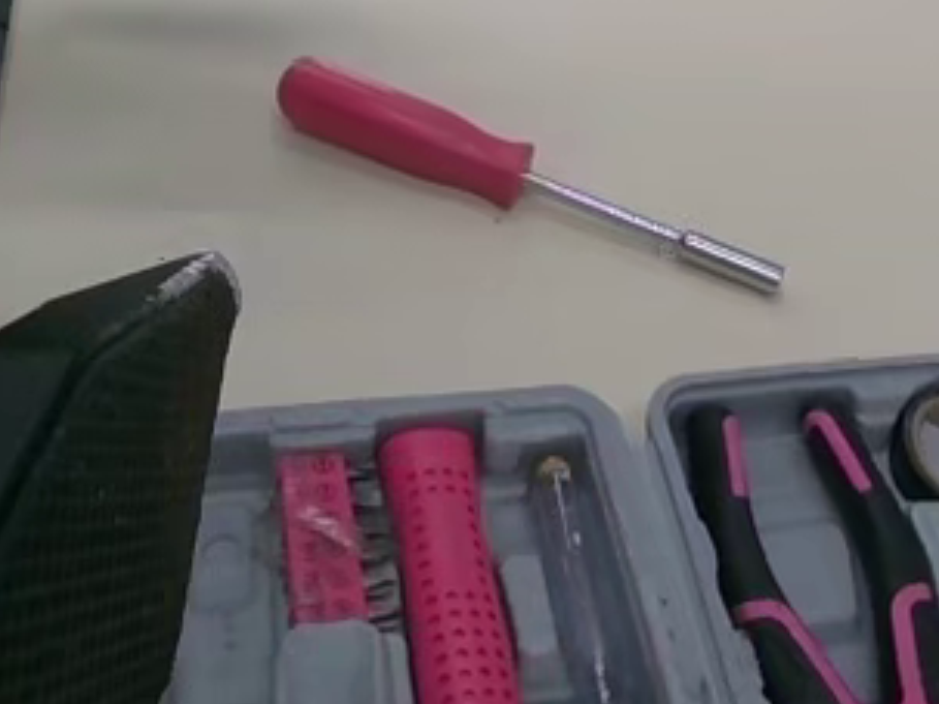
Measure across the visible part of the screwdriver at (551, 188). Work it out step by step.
Physical size ≈ 17.2 cm
Opposite edges: (280, 86), (782, 275)
Size in the image = √((782 − 280)² + (275 − 86)²) = 536 px
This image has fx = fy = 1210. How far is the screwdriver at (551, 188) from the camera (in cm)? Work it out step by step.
Distance = focal length × physical size ÷ size in the image = 1210 × 17.2 ÷ 536 = 38.8 cm
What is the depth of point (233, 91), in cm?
41.7
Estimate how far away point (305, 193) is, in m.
0.384
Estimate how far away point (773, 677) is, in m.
0.271
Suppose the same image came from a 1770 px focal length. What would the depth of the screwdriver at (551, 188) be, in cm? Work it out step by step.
Distance = focal length × physical size ÷ size in the image = 1770 × 17.2 ÷ 536 = 56.8 cm
